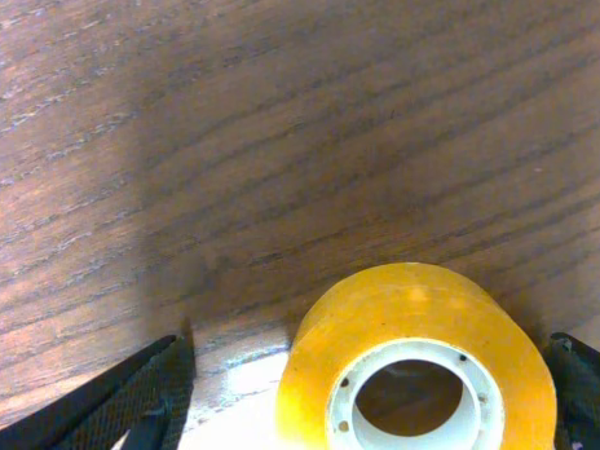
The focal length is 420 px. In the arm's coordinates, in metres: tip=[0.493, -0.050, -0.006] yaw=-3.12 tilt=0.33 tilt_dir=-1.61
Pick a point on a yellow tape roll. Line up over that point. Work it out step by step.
Yellow tape roll: pixel (407, 312)
Spot straight below the gripper: (361, 369)
Error right in the picture: about 0.008 m
Error up in the picture: about 0.019 m
Picture right, in the arm's axes = (cos(yaw), sin(yaw)) = (cos(-3.12), sin(-3.12)) = (-1.000, -0.022)
Picture up, in the arm's axes = (-sin(yaw), cos(yaw)) = (0.022, -1.000)
Move = error right * picture right + error up * picture up = 0.008 * (-1.000, -0.022) + 0.019 * (0.022, -1.000) = (-0.008, -0.019) m
Goal = tip + move = (0.493, -0.050) + (-0.008, -0.019) = (0.485, -0.069) m
Distance to move = sqrt((-0.008)^2 + (-0.019)^2) = 0.021 m
Lined up before moving (within 0.02 m)? 0.021 >= 0.02, so no
